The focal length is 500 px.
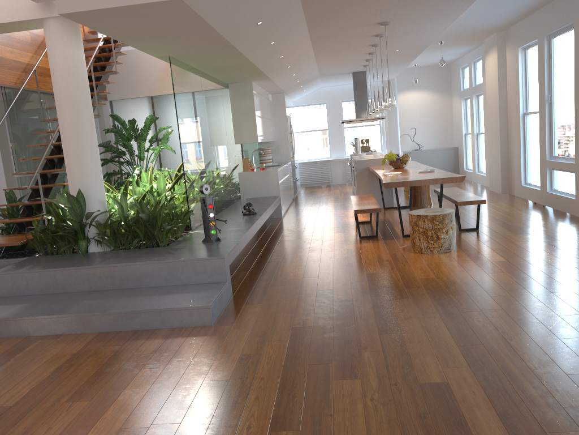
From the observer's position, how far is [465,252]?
197 inches

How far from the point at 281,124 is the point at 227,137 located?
3.04 metres

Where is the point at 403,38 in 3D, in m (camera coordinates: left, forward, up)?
(-1.62, 7.09, 2.52)

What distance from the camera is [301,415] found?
2333 millimetres

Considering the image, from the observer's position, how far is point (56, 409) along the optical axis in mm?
2608

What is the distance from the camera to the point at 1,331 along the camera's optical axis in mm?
3781

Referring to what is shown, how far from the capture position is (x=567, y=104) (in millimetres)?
6427

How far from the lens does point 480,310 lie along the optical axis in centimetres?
343

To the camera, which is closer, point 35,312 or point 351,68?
point 35,312

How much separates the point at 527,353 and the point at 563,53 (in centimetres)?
518

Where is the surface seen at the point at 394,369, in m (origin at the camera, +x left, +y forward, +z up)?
(-0.56, 2.70, -0.81)

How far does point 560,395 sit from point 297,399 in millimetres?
1219

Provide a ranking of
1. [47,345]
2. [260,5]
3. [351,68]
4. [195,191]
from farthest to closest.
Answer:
1. [351,68]
2. [195,191]
3. [260,5]
4. [47,345]

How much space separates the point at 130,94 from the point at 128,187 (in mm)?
3798

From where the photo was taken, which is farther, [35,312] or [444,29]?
[444,29]

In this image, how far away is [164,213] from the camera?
5.29 m

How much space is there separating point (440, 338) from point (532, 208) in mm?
4815

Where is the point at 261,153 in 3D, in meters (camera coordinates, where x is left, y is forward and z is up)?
(0.53, 9.56, 1.21)

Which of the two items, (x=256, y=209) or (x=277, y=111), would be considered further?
(x=277, y=111)

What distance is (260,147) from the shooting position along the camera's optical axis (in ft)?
35.5

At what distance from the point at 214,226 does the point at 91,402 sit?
2.27 metres

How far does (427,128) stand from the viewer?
40.8 ft

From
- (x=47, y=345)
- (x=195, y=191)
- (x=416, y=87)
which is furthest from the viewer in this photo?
(x=416, y=87)
